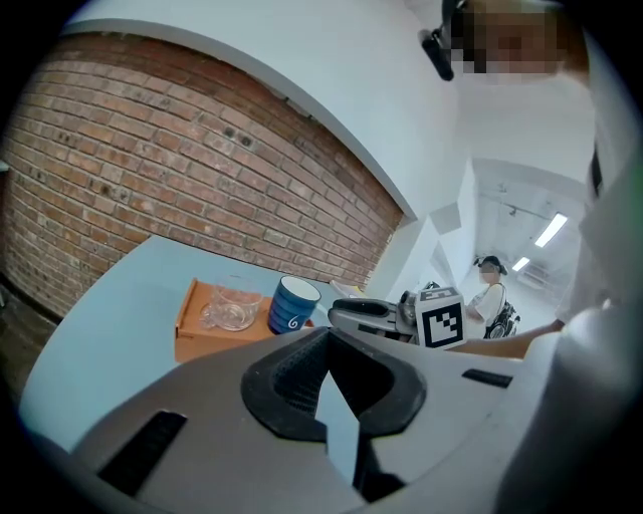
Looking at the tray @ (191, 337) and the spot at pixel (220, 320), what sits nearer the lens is the tray @ (191, 337).
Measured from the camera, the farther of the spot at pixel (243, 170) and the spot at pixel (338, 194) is the spot at pixel (338, 194).
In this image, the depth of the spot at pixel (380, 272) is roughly 106 centimeters.
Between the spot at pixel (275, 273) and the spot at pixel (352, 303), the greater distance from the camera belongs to the spot at pixel (275, 273).
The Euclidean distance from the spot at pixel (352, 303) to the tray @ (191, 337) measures 24 centimeters.
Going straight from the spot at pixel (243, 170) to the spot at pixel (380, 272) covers 101 centimeters.
